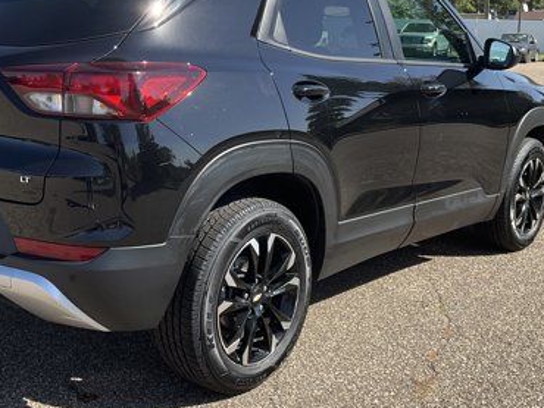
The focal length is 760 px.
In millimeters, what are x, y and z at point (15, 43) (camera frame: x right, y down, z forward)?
(-962, -603, 2762)

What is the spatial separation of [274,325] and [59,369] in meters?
0.97

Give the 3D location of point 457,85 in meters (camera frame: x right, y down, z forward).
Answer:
(1.03, -0.66, 4.32)

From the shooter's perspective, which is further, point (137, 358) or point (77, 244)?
point (137, 358)

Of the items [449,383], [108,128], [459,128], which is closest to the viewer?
[108,128]

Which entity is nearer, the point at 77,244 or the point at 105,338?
the point at 77,244

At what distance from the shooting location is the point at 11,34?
281cm

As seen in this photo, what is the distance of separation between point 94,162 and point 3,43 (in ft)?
2.15

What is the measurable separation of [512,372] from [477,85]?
5.71ft

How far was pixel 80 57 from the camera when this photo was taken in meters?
2.60

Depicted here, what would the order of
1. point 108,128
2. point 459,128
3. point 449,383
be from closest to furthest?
point 108,128, point 449,383, point 459,128

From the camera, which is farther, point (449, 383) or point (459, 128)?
point (459, 128)

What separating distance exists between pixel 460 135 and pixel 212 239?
204 centimetres

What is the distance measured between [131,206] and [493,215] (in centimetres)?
301

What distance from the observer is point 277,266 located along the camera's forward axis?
3259 mm

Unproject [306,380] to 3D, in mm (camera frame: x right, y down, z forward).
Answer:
(145, 763, 3372)

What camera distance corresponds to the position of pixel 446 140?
4.23 metres

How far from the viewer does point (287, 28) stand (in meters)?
3.29

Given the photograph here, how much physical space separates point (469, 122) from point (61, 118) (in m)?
2.63

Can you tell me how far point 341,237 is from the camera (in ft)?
11.7

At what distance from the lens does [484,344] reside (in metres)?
3.84

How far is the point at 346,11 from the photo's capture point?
369cm

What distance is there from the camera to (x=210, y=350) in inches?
117
